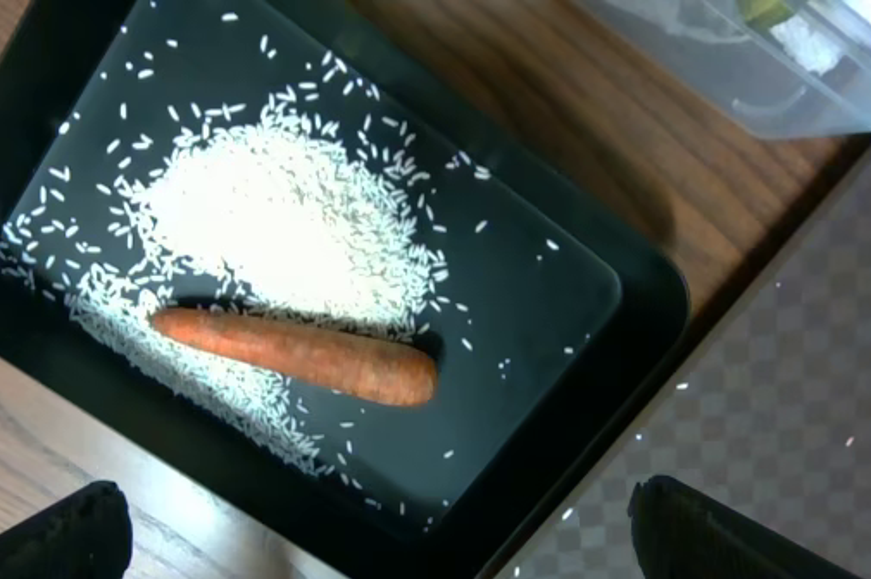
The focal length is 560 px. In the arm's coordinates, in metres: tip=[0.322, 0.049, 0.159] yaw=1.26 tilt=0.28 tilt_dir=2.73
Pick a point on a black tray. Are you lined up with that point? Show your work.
Black tray: pixel (592, 300)
Spot straight below the gripper: (365, 320)
Offset right in the picture ~ 0.104 m
Offset up in the picture ~ 0.009 m
Picture right, in the arm's axes = (cos(yaw), sin(yaw)) = (cos(1.26), sin(1.26)) = (0.306, 0.952)
Picture up, in the arm's axes = (-sin(yaw), cos(yaw)) = (-0.952, 0.306)
Move = offset right * picture right + offset up * picture up = 0.104 * (0.306, 0.952) + 0.009 * (-0.952, 0.306) = (0.023, 0.102) m
Target = tip + move = (0.322, 0.049) + (0.023, 0.102) = (0.345, 0.151) m
Distance to move = sqrt(0.023**2 + 0.102**2) = 0.105 m
Lined up (within 0.02 m)? 0.105 >= 0.02, so no
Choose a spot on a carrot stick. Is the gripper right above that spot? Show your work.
Carrot stick: pixel (382, 371)
Spot straight below the gripper: (365, 320)
Offset right in the picture ~ 0.007 m
Offset up in the picture ~ -0.019 m
Picture right, in the arm's axes = (cos(yaw), sin(yaw)) = (cos(1.26), sin(1.26)) = (0.306, 0.952)
Picture up, in the arm's axes = (-sin(yaw), cos(yaw)) = (-0.952, 0.306)
Move = offset right * picture right + offset up * picture up = 0.007 * (0.306, 0.952) + (-0.019) * (-0.952, 0.306) = (0.020, 0.001) m
Target = tip + move = (0.322, 0.049) + (0.020, 0.001) = (0.342, 0.050) m
Distance to move = sqrt(0.020**2 + 0.001**2) = 0.02002 m
Lined up (within 0.02 m)? 0.02002 >= 0.02, so no
